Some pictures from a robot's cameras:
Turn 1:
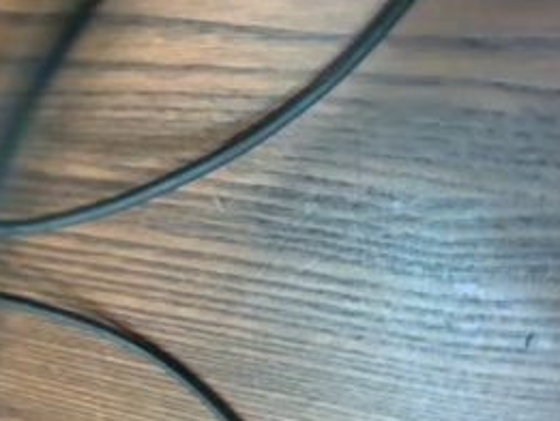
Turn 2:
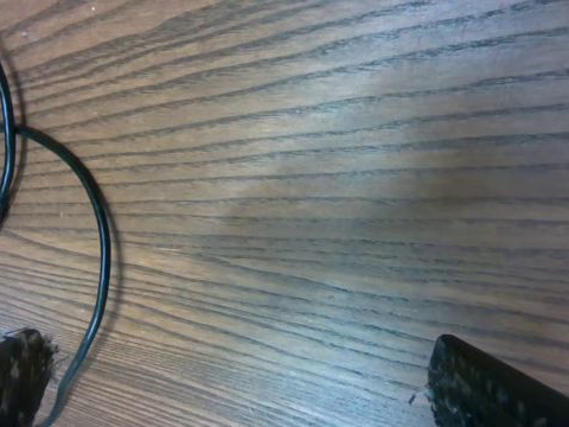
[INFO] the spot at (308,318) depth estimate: 165 mm.
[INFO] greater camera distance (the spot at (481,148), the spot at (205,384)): The spot at (205,384).
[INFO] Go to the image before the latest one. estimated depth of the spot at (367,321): 156 mm.
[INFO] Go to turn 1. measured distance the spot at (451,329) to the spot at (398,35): 62 mm.
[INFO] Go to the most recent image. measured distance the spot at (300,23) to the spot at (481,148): 75 mm.
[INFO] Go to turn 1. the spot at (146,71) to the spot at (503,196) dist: 71 mm.
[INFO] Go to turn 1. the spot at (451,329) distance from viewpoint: 150 mm.
